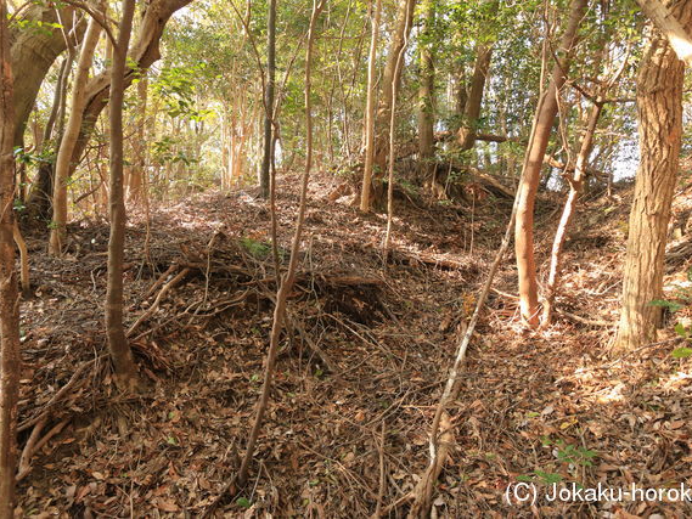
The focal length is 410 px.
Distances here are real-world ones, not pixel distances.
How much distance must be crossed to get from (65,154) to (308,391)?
4.23 meters

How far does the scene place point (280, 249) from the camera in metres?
6.19

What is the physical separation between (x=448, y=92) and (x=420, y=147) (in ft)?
37.0

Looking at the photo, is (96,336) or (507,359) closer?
(96,336)

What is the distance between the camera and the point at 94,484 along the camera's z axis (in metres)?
3.12

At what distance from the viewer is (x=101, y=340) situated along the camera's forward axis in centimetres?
384

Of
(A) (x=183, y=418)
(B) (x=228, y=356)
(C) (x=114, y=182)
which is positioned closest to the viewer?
(C) (x=114, y=182)

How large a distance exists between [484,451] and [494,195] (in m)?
9.22

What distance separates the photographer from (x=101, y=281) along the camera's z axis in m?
4.95

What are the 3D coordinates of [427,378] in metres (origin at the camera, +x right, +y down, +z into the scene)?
(0.91, 1.34, 4.59)

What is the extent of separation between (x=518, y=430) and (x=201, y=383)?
3042 millimetres

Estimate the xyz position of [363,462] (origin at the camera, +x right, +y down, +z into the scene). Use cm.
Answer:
(15, 177, 356)

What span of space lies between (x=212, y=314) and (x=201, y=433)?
1414 millimetres

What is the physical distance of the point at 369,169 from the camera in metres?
8.86

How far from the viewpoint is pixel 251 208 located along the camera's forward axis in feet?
27.9

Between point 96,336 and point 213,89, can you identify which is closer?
point 96,336

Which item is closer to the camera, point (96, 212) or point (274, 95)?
point (96, 212)

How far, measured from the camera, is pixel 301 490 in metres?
3.39

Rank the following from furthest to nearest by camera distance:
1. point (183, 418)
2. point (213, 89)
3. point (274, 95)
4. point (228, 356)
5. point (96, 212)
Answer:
point (213, 89)
point (274, 95)
point (96, 212)
point (228, 356)
point (183, 418)

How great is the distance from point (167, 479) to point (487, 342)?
387cm

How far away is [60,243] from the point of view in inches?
211

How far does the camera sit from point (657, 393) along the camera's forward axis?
3.49m

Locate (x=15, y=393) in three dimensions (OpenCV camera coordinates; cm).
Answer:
(-185, 75, 228)
